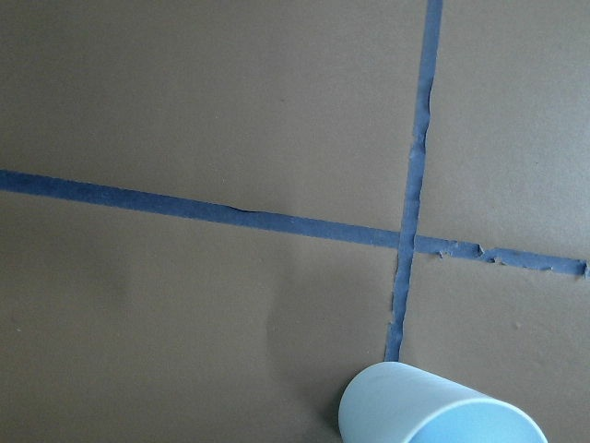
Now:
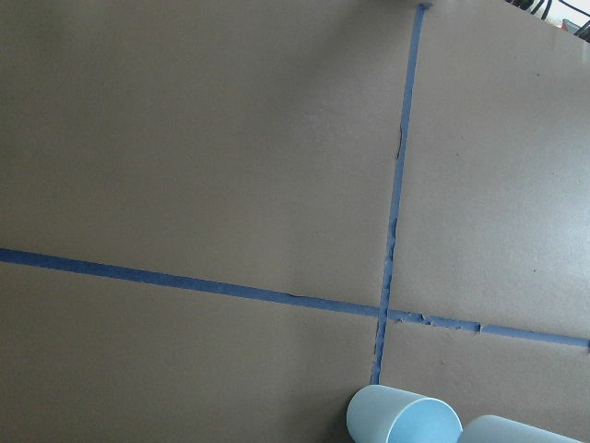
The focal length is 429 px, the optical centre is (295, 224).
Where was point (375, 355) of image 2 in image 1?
[393, 313]
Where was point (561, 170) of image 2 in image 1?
out of view
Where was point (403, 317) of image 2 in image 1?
[444, 248]
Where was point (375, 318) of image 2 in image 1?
[393, 251]
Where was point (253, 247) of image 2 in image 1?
[164, 127]
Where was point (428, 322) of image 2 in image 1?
[490, 258]
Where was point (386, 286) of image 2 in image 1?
[413, 196]
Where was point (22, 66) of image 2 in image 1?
out of view
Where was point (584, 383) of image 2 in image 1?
out of view
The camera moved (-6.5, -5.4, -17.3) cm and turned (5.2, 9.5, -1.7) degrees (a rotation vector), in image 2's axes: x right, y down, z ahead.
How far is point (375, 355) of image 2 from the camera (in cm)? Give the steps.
Match in image 1: (393, 313)
Lens distortion: small
With the camera's turn undone = (393, 313) rotated by (-5.2, -9.5, 1.7) degrees = (318, 354)
Disparity in x = 318 - 375 = -57 px
Pixels from centre = 318 - 295 = 23 px
Depth = (focal length × move right - pixels from centre × move ahead) / disparity = (429 × (-6.5) - 23 × (-17.3)) / (-57) = (-2788.5 - (-397.9)) / (-57) = -2390.6 / (-57) = 41.9 cm
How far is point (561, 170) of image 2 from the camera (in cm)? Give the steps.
Match in image 1: out of view, so can't triangulate
Estimated depth ≈ 53.7 cm
